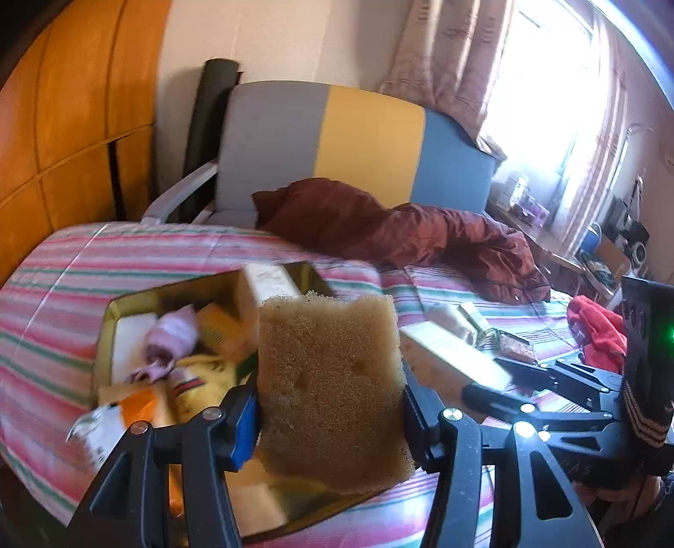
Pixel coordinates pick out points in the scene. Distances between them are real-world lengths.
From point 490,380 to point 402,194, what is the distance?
914 mm

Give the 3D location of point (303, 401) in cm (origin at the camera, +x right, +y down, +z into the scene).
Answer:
(-1.0, 4.0, 9.0)

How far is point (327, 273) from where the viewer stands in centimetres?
41.3

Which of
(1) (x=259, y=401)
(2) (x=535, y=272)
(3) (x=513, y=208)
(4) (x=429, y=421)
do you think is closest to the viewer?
(4) (x=429, y=421)

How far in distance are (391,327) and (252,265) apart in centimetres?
23.2

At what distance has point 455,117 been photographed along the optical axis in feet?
2.60

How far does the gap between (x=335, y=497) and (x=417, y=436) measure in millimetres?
169

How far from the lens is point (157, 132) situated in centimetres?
92.3

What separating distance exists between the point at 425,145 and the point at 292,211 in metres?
0.72

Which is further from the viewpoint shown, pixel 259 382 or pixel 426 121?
pixel 426 121

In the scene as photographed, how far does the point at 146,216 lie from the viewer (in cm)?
52.0

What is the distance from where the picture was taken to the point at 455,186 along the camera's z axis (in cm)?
91.6

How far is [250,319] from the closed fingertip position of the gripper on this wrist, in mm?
152

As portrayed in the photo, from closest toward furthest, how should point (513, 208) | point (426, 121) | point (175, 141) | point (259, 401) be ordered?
1. point (259, 401)
2. point (426, 121)
3. point (175, 141)
4. point (513, 208)

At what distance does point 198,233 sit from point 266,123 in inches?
24.18

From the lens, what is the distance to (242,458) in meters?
0.07

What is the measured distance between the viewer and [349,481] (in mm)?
84

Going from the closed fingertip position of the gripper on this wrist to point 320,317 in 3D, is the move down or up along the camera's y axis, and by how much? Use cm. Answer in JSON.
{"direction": "up", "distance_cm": 2.6}

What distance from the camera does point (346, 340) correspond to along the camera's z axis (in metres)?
0.10

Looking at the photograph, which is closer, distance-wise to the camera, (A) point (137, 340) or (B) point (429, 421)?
(B) point (429, 421)

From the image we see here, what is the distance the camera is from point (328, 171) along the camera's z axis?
880 millimetres

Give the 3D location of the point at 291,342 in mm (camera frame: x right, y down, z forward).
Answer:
(-15, 18, 96)

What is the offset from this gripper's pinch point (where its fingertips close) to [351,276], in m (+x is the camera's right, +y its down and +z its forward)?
(0.034, -0.062, 0.288)

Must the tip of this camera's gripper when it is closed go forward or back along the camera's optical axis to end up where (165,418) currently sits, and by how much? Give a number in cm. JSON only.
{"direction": "forward", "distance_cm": 3.2}

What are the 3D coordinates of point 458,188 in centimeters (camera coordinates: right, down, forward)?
(53.1, -43.5, 92.1)

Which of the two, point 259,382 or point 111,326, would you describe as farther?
point 111,326

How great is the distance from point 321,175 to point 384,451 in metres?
0.94
